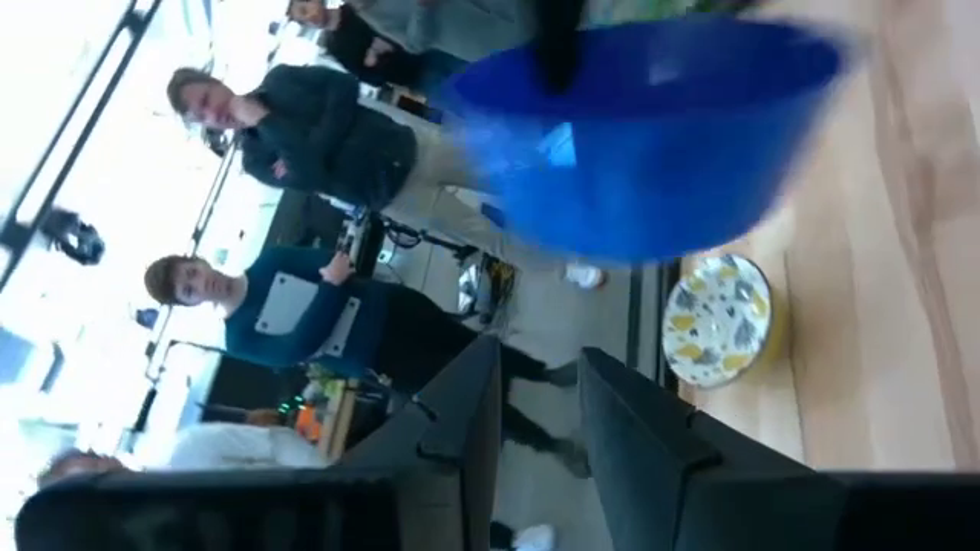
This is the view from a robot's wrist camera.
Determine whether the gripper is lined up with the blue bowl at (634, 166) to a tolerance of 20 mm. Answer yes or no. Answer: no
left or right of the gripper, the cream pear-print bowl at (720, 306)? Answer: right
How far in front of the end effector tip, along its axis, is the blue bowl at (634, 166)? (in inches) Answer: 2.0 in
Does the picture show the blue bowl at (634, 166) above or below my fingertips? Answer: above
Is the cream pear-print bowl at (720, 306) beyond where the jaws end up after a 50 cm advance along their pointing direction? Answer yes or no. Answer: no
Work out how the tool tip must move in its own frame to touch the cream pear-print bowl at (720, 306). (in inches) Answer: right by 8.1 in; down by 5.1 in; forward by 13.5 in
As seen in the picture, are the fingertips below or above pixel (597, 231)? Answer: below
